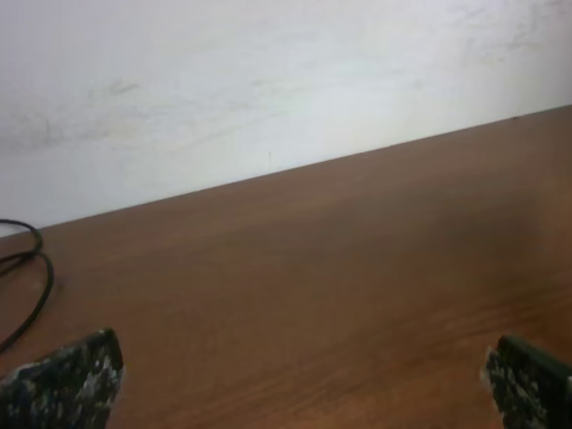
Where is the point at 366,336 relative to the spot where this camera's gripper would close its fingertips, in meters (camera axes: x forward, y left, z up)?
(0.222, -0.061, -0.068)

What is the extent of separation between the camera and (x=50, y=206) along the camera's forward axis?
1.933 feet

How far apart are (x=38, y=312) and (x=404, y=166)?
1.662 feet

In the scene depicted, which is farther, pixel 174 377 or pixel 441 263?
pixel 441 263

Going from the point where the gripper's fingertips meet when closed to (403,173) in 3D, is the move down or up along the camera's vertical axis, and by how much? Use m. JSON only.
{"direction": "up", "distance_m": 0.096}

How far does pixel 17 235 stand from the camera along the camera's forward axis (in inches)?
23.15

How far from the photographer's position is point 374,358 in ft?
0.974

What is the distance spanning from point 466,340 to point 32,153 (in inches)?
22.93

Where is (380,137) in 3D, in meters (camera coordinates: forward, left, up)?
(0.662, -0.166, 0.133)

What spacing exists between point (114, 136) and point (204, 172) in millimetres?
134

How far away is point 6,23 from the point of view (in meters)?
0.486

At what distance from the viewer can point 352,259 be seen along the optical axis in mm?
411

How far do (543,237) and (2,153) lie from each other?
0.679m

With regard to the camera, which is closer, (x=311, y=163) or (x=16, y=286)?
(x=16, y=286)

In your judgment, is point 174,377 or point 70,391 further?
point 174,377

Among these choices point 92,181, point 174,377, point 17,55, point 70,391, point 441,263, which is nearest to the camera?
point 70,391

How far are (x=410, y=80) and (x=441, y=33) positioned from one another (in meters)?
0.085

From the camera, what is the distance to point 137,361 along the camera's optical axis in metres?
0.336

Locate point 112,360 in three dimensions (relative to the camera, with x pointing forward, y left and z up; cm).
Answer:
(9.3, 4.0, -3.4)

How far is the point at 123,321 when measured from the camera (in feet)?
1.261

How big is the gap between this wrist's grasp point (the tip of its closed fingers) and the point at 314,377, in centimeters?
21.7

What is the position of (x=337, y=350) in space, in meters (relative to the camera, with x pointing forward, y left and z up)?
(0.309, -0.042, -0.110)

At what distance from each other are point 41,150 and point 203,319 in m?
0.369

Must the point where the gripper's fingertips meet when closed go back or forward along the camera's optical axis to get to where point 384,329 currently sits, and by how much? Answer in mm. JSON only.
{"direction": "forward", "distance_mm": 225}

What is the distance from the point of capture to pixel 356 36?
580 millimetres

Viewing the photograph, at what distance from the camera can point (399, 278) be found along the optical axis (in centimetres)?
37.2

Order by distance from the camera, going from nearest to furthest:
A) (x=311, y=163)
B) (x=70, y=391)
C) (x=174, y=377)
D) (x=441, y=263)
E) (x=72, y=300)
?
(x=70, y=391)
(x=174, y=377)
(x=441, y=263)
(x=72, y=300)
(x=311, y=163)
